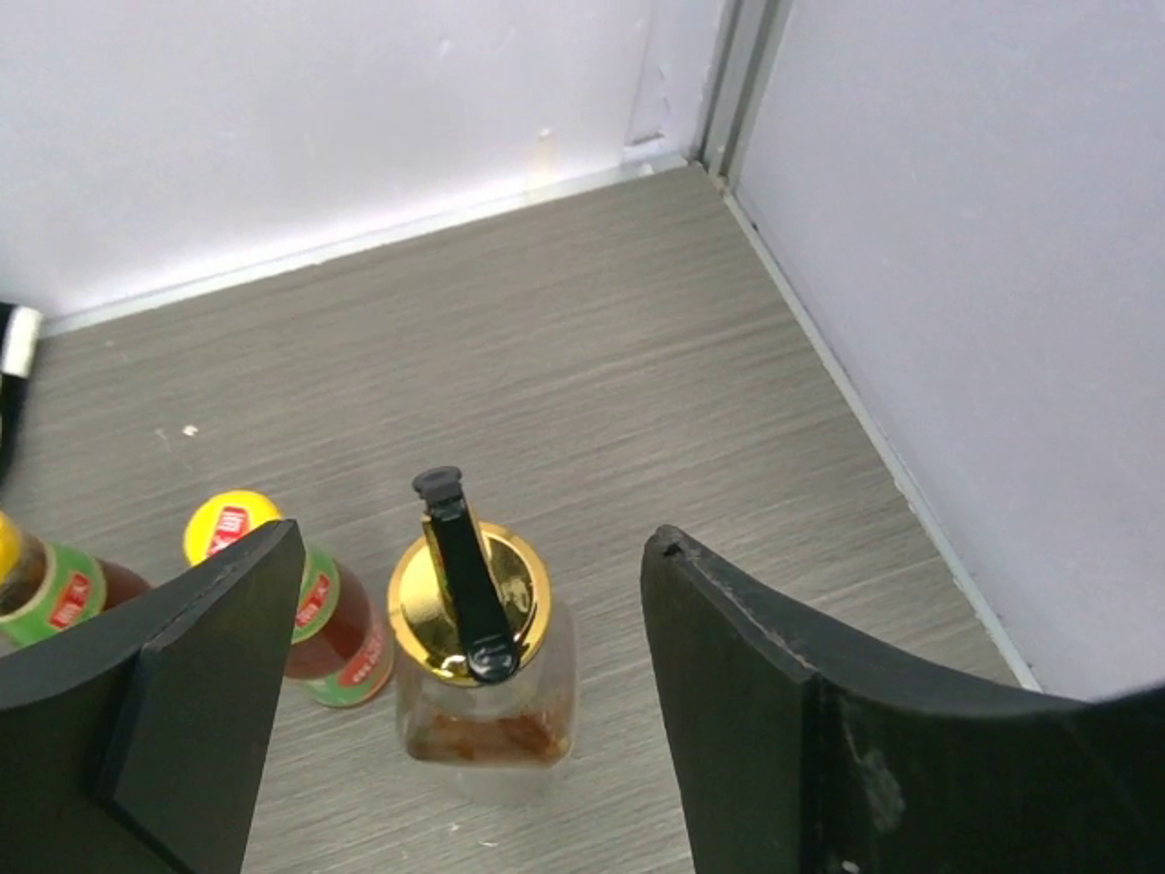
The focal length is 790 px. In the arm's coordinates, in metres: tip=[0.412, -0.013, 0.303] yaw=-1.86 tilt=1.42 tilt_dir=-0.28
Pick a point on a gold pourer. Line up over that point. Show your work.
Gold pourer: pixel (470, 596)
Where the gripper would land: (464, 542)
Error right in the image ≈ 0.001 m
Error up in the image ≈ -0.010 m
Image right, in the arm's axes = (cos(yaw), sin(yaw)) = (cos(-1.86), sin(-1.86)) = (-0.285, -0.958)
Image up, in the arm's axes = (-sin(yaw), cos(yaw)) = (0.958, -0.285)
Move = error right × image right + error up × image up = 0.001 × (-0.285, -0.958) + (-0.010) × (0.958, -0.285) = (-0.010, 0.002) m
Goal = tip + move = (0.412, -0.013) + (-0.010, 0.002) = (0.402, -0.011) m
Length of the move = √((-0.010)² + 0.002²) = 0.010 m
Lined up already (within 0.02 m)? 0.010 < 0.02, so yes
